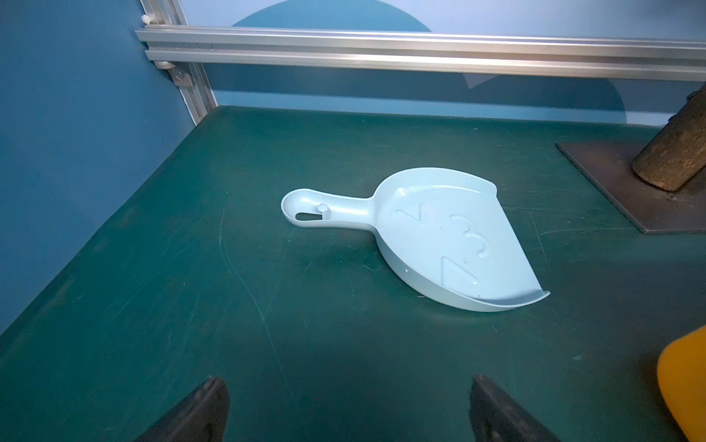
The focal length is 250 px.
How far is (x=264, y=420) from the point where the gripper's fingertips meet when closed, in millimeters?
76

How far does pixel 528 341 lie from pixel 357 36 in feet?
1.122

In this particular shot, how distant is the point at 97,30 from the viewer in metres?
0.262

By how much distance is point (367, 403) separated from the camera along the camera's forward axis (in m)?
0.141

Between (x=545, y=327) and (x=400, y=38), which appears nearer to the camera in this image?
(x=545, y=327)

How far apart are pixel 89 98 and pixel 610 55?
58.0 centimetres

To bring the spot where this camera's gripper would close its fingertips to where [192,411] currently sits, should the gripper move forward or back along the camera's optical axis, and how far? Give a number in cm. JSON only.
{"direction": "back", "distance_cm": 2.2}

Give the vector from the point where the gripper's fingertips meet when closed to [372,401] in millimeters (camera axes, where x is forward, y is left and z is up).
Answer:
(46, -13, -38)

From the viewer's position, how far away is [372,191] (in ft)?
0.834

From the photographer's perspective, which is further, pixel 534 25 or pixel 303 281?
pixel 534 25

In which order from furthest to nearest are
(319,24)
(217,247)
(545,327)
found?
1. (319,24)
2. (217,247)
3. (545,327)

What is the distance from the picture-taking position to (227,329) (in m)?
0.169

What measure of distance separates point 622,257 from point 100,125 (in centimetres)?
51.6

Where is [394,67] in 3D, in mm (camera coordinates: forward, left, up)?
(317, -59, 202)

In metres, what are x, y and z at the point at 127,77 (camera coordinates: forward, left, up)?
(0.295, 0.265, 0.178)

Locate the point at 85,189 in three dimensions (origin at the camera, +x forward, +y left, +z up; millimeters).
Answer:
(253, 270, 45)

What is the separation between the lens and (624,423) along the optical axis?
13.5cm

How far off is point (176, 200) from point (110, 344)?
134mm

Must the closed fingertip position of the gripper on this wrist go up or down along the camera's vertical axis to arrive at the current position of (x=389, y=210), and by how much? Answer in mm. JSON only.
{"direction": "up", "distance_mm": 72}

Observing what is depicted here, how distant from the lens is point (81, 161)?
0.249 metres

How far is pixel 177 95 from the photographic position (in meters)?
0.374

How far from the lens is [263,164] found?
0.940 ft

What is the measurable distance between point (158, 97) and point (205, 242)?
25.8 centimetres

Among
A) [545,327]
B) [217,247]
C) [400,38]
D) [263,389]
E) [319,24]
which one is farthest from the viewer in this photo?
[319,24]

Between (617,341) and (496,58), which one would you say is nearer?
(617,341)

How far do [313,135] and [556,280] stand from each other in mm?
294

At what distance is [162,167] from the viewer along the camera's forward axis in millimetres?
289
